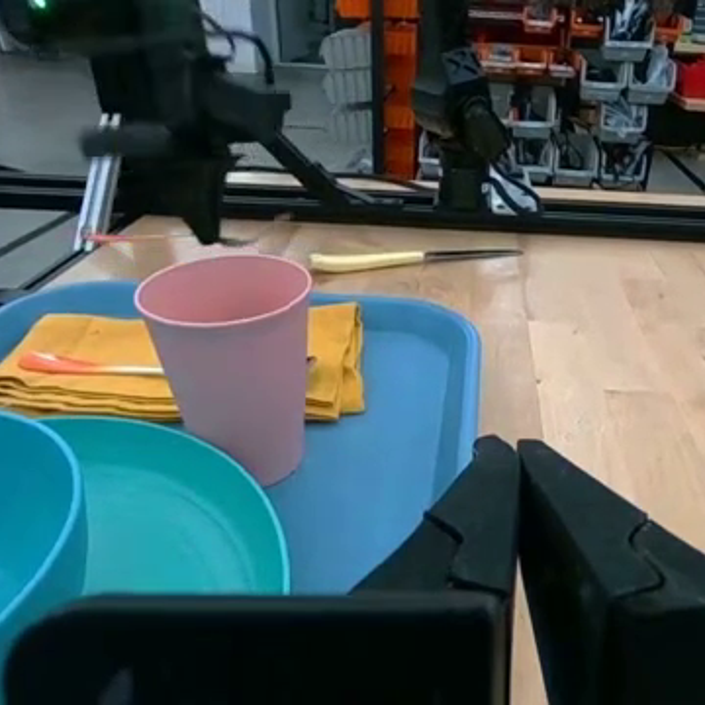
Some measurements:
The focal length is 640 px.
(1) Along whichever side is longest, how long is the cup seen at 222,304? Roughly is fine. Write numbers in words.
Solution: Ten centimetres.
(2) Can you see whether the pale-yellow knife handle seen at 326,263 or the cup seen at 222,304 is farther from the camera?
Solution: The pale-yellow knife handle.
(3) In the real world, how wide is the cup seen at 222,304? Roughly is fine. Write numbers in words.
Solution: Seven centimetres.
